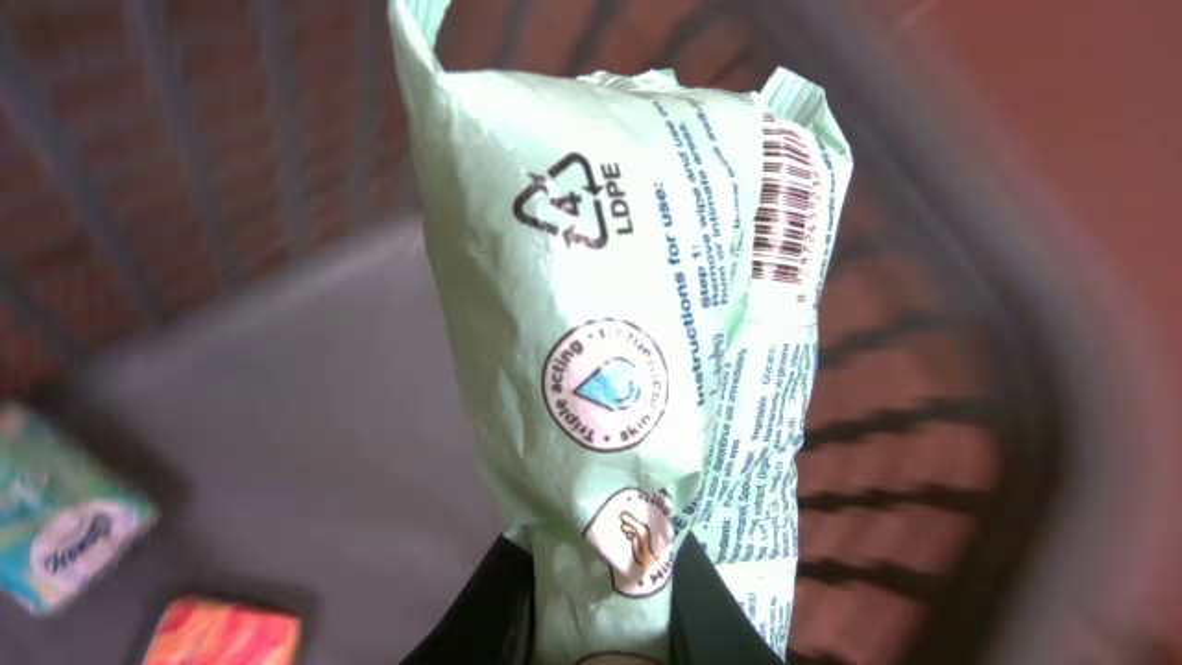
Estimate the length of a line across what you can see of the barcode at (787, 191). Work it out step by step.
True size ≈ 2.6 cm
Edge pixels: (787, 124), (787, 281)
Size in pixels = 281 − 124 = 157 px
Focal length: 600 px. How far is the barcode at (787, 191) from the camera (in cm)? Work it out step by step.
Depth = focal length × true size ÷ size in pixels = 600 × 2.6 ÷ 157 = 9.9 cm
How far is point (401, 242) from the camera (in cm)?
36.1
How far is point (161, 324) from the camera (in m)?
0.288
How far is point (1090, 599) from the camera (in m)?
0.146
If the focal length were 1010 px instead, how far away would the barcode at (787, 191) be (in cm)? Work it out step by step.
Depth = focal length × true size ÷ size in pixels = 1010 × 2.6 ÷ 157 = 16.7 cm
